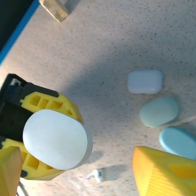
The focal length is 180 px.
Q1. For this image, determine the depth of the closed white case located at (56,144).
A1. I'd estimate 13 cm.

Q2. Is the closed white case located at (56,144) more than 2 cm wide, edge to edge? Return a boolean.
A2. True

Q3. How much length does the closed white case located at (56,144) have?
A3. Estimated 6 cm.

